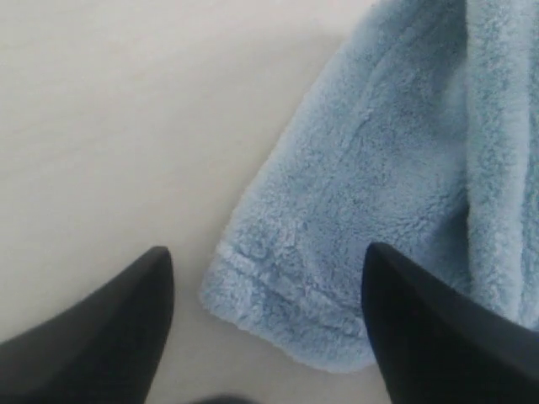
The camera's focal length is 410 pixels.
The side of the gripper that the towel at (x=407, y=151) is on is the right.
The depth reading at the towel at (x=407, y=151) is 158 mm.
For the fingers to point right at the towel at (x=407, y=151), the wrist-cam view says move up.
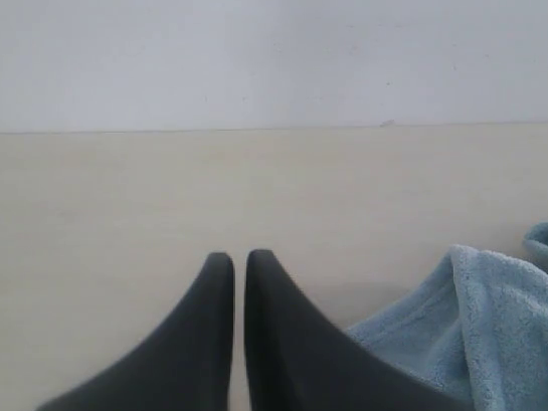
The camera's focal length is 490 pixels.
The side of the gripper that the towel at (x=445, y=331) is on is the right.
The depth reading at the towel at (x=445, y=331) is 378 mm.
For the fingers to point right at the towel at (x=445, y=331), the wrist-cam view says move down.
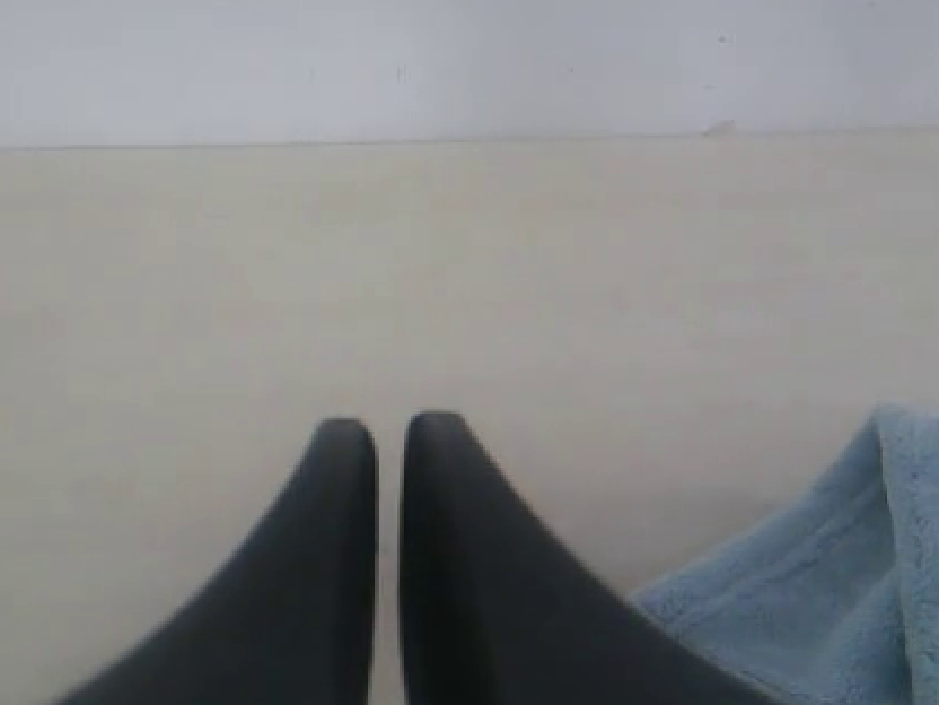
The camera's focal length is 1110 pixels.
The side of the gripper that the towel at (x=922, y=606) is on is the right.
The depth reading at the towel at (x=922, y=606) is 366 mm.
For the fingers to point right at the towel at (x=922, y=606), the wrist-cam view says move down.
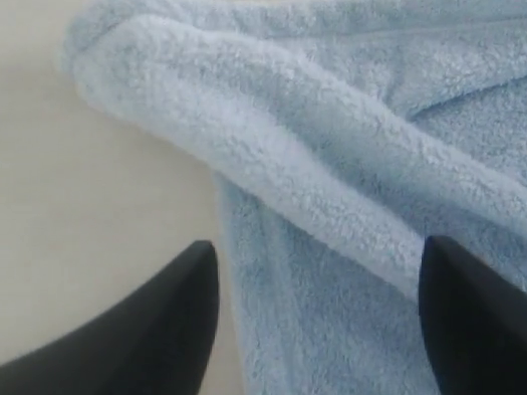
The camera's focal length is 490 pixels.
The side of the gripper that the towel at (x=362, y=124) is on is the right.
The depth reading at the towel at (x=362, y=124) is 204 mm.
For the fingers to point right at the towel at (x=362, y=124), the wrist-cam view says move up.
